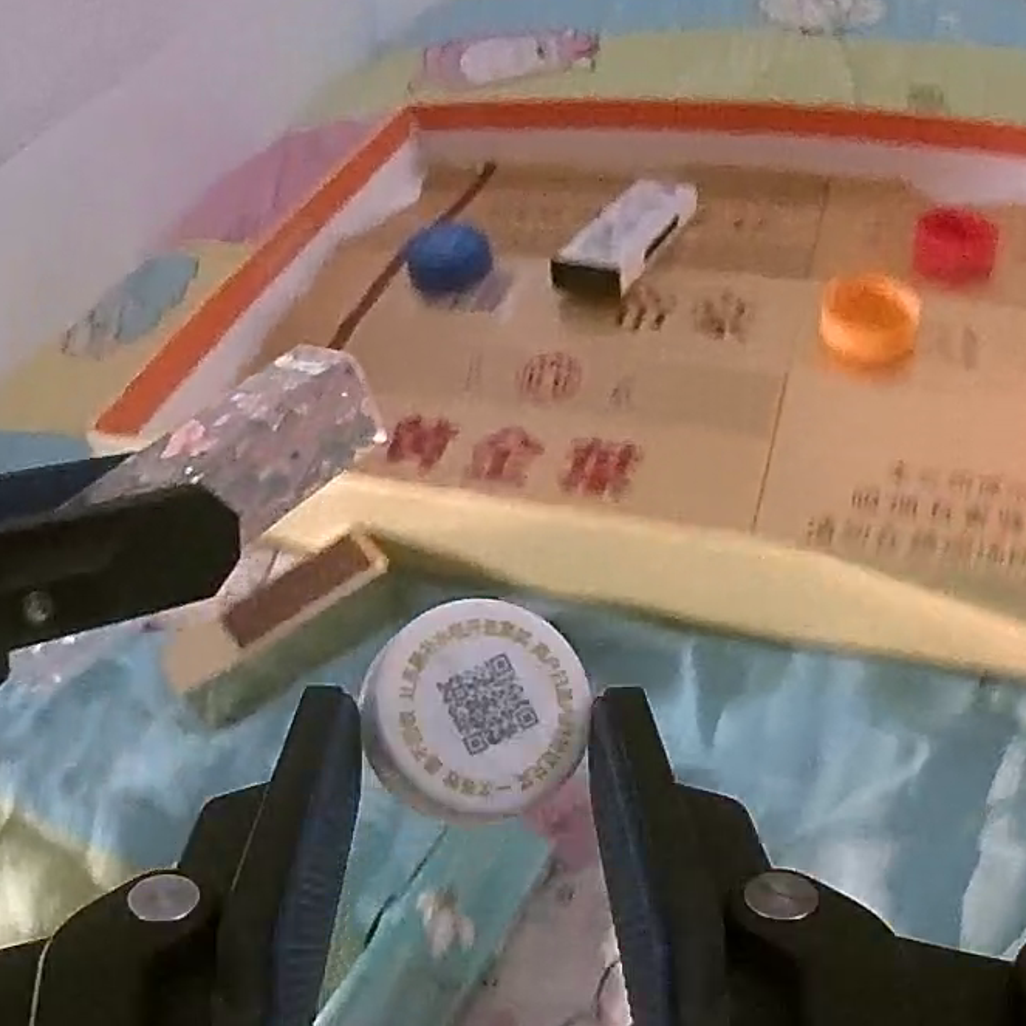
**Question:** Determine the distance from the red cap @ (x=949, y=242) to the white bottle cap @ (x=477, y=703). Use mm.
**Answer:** Around 249 millimeters, point to point.

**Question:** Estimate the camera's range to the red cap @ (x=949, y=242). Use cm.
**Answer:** Depth: 28.2 centimeters.

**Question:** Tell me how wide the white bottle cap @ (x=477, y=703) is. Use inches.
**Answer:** Best guess: 1.2 inches.

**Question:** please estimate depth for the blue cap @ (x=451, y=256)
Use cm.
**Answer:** Its depth is about 32.0 centimeters.

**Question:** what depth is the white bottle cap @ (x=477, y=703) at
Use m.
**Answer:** Roughly 0.117 meters from the viewpoint.

